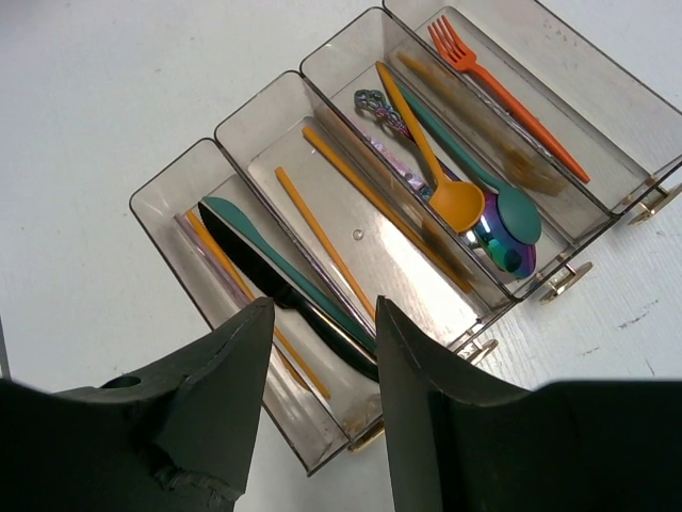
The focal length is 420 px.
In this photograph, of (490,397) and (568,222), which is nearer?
(490,397)

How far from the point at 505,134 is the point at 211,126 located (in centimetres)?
24.8

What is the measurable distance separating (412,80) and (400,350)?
0.999ft

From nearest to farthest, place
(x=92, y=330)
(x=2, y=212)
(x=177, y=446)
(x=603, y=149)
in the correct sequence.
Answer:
(x=177, y=446) < (x=603, y=149) < (x=92, y=330) < (x=2, y=212)

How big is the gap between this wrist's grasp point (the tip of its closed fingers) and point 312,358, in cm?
17.5

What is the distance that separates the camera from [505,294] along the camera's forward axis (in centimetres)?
24.8

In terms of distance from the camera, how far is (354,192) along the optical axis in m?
0.338

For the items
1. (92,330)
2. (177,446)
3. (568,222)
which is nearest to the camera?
(177,446)

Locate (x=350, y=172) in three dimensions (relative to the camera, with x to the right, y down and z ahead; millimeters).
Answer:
(7, -73, 340)

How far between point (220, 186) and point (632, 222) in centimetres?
31.4

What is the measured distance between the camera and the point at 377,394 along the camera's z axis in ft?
0.982

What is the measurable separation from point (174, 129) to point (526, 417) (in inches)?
15.88

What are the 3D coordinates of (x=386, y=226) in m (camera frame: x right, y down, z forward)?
(0.035, -0.028, 0.328)

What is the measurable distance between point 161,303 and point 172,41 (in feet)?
0.836

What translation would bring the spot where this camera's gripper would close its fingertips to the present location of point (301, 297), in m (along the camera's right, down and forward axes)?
(-0.024, 0.010, 0.170)

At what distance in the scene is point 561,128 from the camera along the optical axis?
32.6cm

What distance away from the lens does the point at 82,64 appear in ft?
1.346

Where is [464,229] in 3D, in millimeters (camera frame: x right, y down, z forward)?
(84, -22, 284)

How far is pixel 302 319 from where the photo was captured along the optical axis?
322 millimetres

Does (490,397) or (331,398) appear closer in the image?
(490,397)

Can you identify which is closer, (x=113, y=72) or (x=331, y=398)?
(x=331, y=398)

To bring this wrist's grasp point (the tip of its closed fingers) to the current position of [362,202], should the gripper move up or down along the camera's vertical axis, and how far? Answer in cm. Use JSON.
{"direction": "up", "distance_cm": 6.5}

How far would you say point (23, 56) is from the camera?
42.4 centimetres

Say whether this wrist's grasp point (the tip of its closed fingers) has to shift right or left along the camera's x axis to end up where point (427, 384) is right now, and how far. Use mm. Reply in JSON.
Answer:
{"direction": "right", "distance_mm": 22}

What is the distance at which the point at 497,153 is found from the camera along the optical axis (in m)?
0.315

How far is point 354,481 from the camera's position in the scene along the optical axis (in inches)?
11.59

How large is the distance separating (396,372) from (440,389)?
2.7cm
